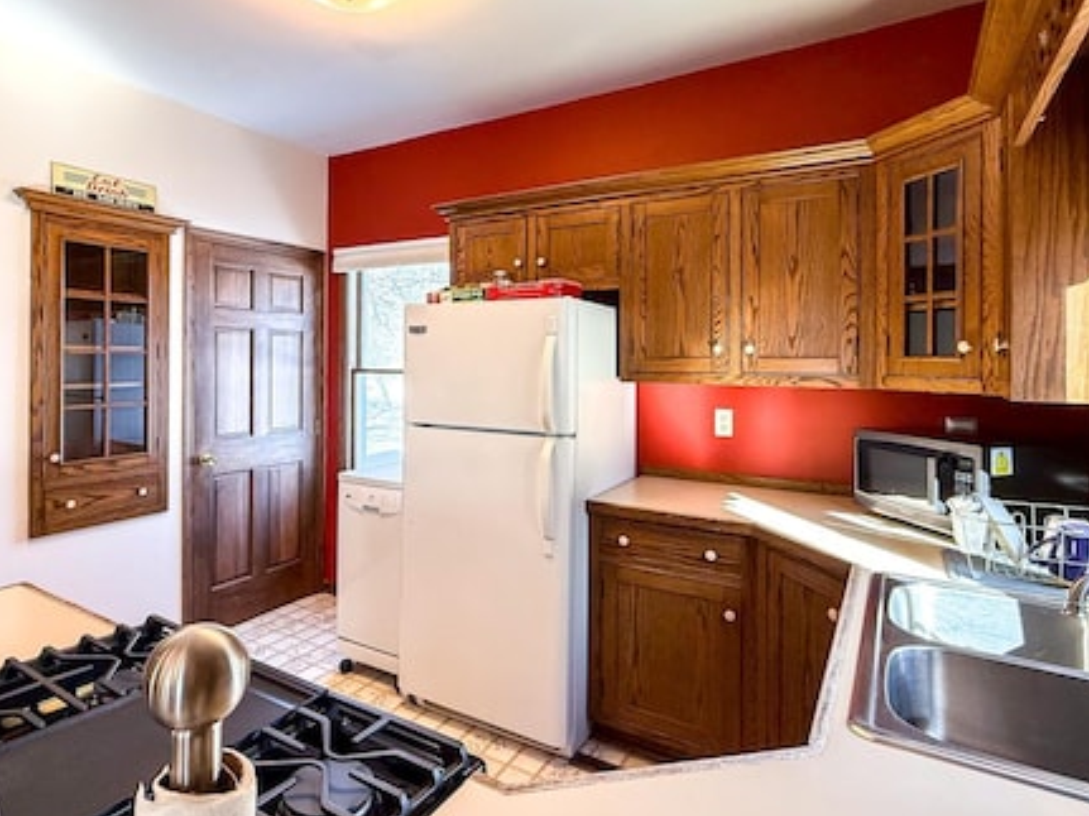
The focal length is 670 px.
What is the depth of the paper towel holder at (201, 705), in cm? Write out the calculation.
Edge pixels: (217, 624), (170, 788)
Physical size ≈ 10.2 cm
Size in pixels = sqrt((217 - 170)^2 + (788 - 624)^2) = 171 px
Distance = focal length * physical size / size in pixels = 670 * 10.2 / 171 = 40.0 cm
